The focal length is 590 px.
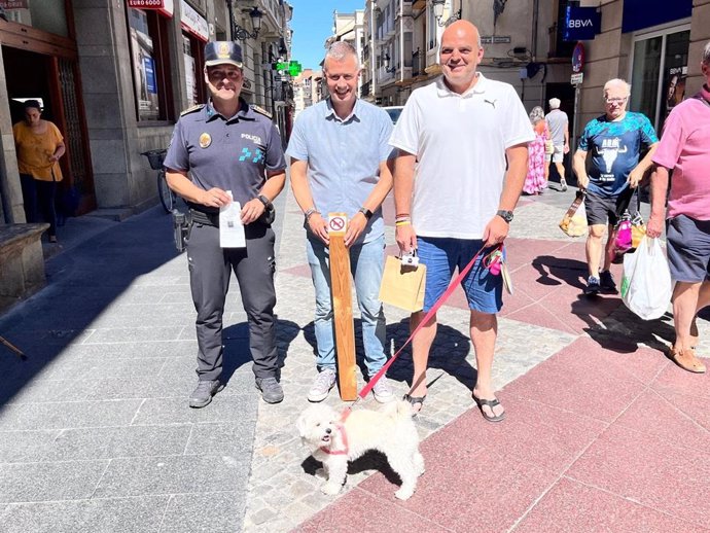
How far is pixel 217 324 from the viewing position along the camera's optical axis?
3.65 metres

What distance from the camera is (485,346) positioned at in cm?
342

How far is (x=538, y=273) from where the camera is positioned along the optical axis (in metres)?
6.57

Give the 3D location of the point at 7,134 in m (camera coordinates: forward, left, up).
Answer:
(6.85, 4.03, 1.53)

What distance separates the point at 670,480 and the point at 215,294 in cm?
258

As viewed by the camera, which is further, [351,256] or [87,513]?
[351,256]

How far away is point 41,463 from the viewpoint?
3021 mm

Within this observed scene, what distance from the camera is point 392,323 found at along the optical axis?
4.99 metres

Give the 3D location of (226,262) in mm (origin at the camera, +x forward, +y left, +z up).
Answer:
(3592, 780, 22)

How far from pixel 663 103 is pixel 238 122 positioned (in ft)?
39.1

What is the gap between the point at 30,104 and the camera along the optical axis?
7855 mm

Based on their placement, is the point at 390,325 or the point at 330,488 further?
the point at 390,325

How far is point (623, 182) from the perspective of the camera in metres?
5.43

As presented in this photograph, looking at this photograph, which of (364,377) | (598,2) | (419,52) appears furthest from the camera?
(419,52)

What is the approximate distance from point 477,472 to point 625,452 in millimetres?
802

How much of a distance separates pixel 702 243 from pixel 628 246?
3.01ft

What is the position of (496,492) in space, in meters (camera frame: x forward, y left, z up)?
(2.71, -0.65, -1.04)

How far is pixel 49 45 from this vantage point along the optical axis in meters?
8.97

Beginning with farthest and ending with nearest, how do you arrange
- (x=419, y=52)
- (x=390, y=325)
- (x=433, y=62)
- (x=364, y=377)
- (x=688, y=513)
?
(x=419, y=52) > (x=433, y=62) > (x=390, y=325) > (x=364, y=377) > (x=688, y=513)

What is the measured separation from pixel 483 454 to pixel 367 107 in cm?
203

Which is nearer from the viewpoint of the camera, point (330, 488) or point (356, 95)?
point (330, 488)

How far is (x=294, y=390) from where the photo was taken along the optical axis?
3.78 meters

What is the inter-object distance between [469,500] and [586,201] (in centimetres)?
385
